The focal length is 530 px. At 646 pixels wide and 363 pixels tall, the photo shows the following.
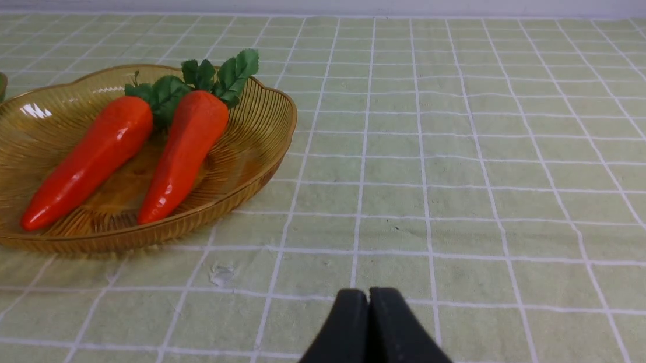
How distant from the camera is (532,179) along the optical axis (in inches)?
15.68

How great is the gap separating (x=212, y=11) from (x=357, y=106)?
36.2cm

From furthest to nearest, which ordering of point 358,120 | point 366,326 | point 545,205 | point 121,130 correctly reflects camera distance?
point 358,120 > point 121,130 > point 545,205 > point 366,326

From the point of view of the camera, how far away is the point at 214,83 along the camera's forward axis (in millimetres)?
474

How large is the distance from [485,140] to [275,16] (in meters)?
0.408

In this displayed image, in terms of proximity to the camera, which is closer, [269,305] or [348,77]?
[269,305]

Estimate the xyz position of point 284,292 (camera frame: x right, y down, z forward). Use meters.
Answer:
(-0.023, 0.065, 0.312)

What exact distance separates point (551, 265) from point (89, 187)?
0.317 meters

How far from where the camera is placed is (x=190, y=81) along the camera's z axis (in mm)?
478

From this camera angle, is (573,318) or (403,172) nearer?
(573,318)

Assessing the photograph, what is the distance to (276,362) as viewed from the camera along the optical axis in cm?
27.3

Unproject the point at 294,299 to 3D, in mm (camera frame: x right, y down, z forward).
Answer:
(-16, 69, 308)

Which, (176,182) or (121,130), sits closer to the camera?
(176,182)

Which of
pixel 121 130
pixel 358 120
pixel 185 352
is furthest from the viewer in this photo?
pixel 358 120

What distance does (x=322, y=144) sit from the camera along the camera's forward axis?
1.486 feet

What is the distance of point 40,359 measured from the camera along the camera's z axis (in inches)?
11.11

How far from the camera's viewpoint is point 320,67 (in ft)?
1.929

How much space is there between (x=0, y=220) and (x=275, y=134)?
0.197 meters

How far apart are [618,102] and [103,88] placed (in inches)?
18.85

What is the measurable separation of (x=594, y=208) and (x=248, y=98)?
289 mm

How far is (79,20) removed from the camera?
29.33 inches

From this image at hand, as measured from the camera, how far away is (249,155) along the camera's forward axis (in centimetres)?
43.2

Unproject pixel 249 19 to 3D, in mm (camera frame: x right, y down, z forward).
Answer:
(-99, -220, 731)
